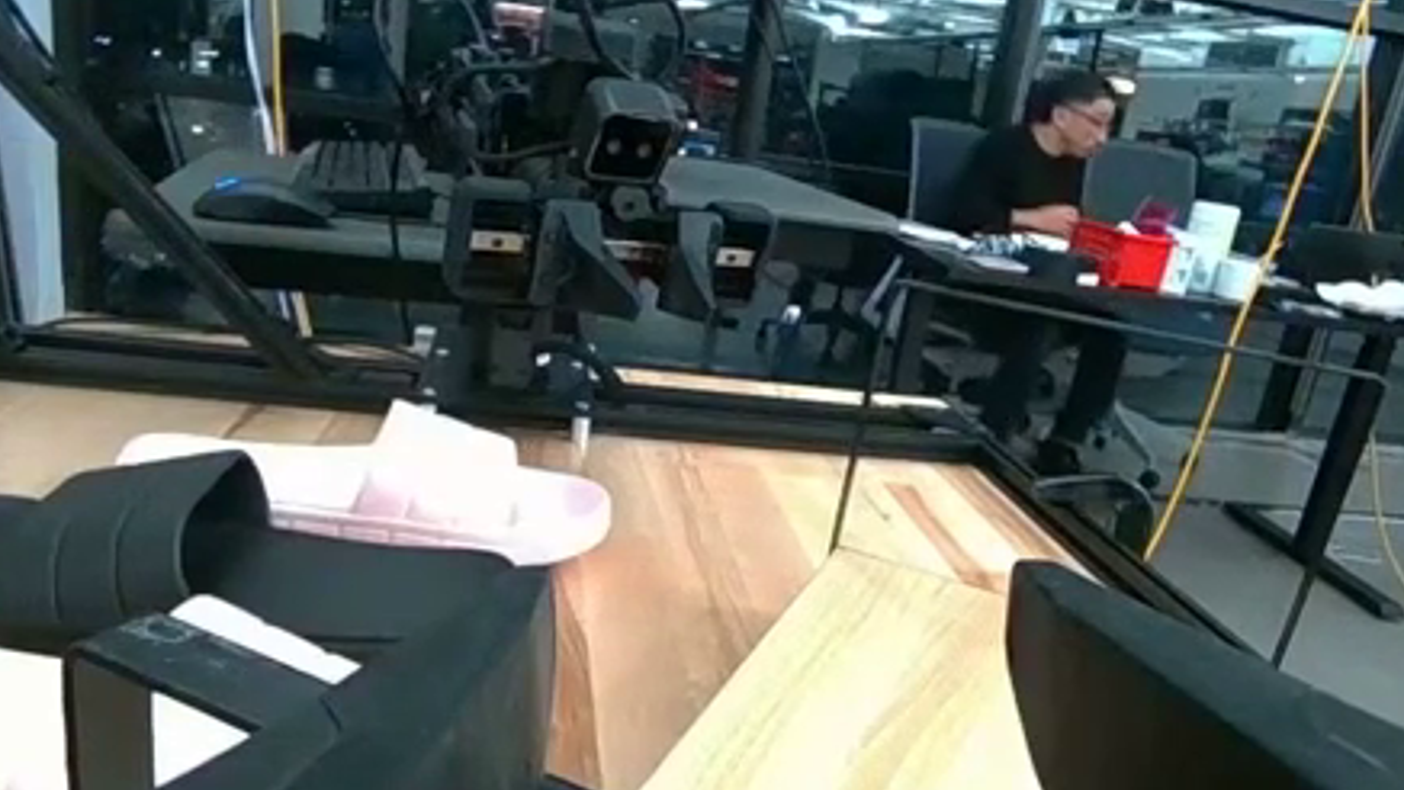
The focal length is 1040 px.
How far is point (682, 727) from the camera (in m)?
0.428
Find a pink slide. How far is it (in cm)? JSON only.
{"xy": [432, 489], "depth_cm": 51.2}
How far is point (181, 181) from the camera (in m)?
1.094
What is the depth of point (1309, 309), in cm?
268.6
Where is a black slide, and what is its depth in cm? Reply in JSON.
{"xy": [46, 570], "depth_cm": 39.6}
